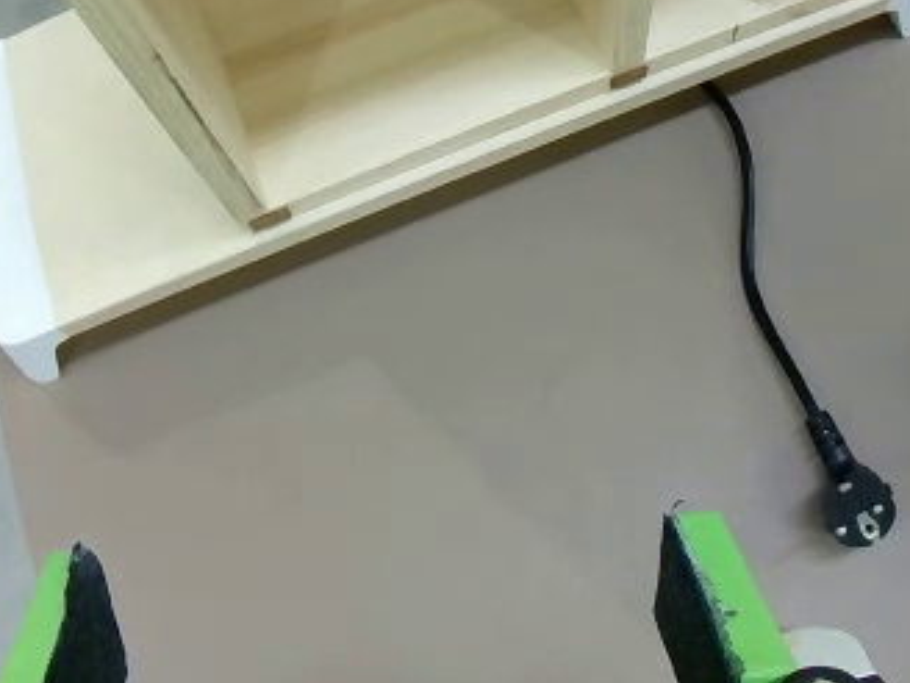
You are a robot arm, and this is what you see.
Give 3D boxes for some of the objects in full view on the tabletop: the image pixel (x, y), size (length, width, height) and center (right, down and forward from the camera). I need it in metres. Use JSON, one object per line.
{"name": "black power cord", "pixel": [858, 509], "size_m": [0.242, 0.031, 0.036], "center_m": [0.168, -0.011, 0.489]}

